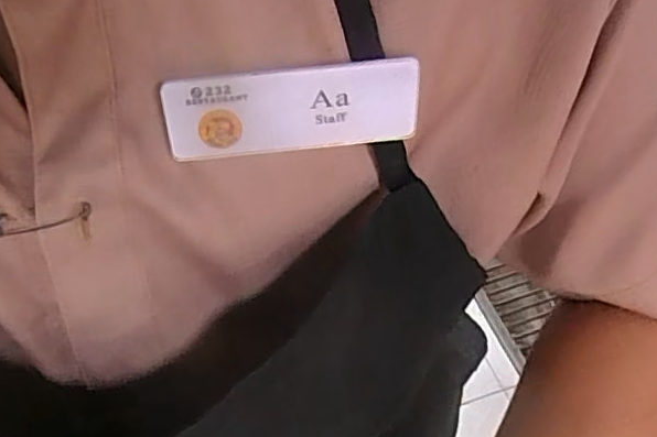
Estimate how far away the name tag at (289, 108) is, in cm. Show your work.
Edge pixels: (164, 123), (418, 96)
Physical size ≈ 7.7 cm
Apparent size = √((418 − 164)² + (123 − 96)²) = 255 px
Focal length ≈ 630 px
Distance = focal length × physical size ÷ apparent size = 630 × 7.7 ÷ 255 = 19.0 cm
